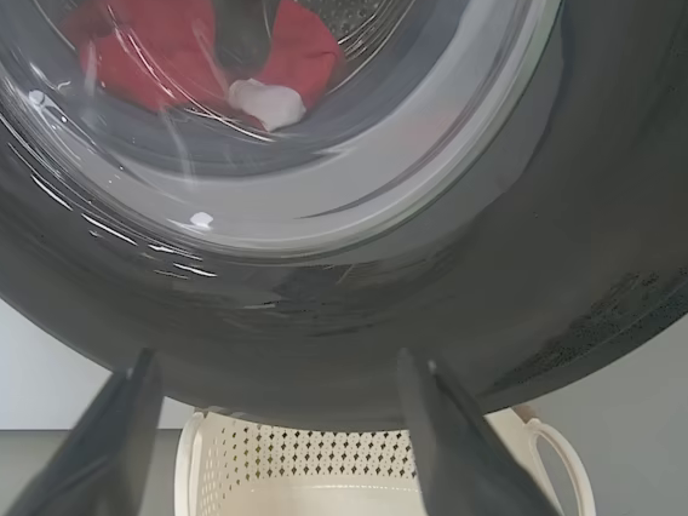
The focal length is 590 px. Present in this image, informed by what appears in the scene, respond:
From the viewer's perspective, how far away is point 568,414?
726mm

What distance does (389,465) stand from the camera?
59.3 cm

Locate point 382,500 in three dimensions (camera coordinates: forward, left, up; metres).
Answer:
(0.581, -0.039, -0.246)

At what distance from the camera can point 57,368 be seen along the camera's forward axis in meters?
0.506

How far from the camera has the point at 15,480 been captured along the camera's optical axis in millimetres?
533

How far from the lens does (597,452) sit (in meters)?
0.687

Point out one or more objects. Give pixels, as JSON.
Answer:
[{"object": "glass", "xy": [147, 45]}]

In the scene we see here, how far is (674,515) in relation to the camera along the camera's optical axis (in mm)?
633

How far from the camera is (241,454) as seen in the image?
0.545 meters

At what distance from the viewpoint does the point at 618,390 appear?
77.5cm
